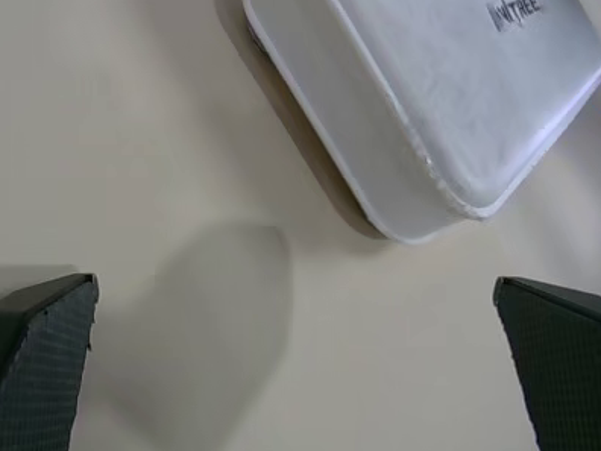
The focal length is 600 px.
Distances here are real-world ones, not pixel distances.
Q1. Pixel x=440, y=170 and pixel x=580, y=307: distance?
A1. Approximately 60 millimeters

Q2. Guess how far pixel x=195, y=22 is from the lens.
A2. Approximately 137 millimeters

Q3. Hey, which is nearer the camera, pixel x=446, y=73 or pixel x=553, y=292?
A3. Pixel x=553, y=292

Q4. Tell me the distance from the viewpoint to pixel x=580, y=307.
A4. Approximately 81 millimeters

